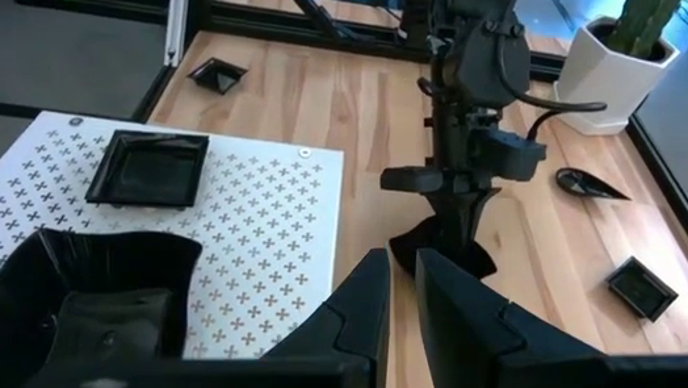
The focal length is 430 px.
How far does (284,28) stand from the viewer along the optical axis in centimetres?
74.5

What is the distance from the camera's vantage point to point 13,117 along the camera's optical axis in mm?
1781

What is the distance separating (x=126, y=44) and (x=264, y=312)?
7.782 ft

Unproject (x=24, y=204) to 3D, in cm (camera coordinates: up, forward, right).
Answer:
(-0.7, 27.8, -19.9)

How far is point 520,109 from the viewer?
2.258 ft

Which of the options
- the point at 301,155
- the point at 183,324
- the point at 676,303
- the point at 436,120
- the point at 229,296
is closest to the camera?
the point at 183,324

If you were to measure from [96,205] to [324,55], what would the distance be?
518 millimetres

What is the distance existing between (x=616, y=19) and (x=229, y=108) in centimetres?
59.2

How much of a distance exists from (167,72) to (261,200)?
1.429 ft

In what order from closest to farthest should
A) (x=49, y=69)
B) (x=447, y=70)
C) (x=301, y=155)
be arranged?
(x=301, y=155) → (x=447, y=70) → (x=49, y=69)

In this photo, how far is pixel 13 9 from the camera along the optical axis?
231.2 cm

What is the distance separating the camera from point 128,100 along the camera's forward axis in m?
1.923

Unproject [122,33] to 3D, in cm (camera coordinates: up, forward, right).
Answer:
(82.7, 227.1, -113.7)

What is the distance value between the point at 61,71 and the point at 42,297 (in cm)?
221.5

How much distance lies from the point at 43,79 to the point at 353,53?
6.026 ft

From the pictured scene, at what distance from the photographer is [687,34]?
317.0 centimetres

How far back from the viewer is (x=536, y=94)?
725 mm

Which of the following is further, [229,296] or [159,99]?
[159,99]

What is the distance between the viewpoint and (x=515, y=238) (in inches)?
19.80

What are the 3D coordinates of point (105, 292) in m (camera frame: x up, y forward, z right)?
(-0.054, 0.241, -0.130)

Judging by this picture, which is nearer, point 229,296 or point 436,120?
point 229,296

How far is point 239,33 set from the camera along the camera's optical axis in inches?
28.98

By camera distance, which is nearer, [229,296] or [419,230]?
[229,296]
